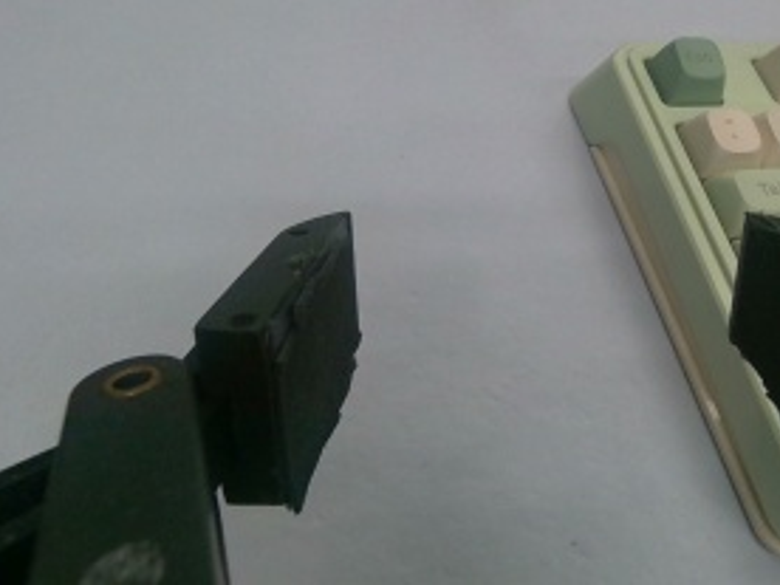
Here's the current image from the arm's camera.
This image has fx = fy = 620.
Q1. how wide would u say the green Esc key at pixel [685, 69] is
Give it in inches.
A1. 0.8 inches

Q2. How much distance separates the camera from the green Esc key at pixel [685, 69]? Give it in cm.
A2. 17.1 centimetres

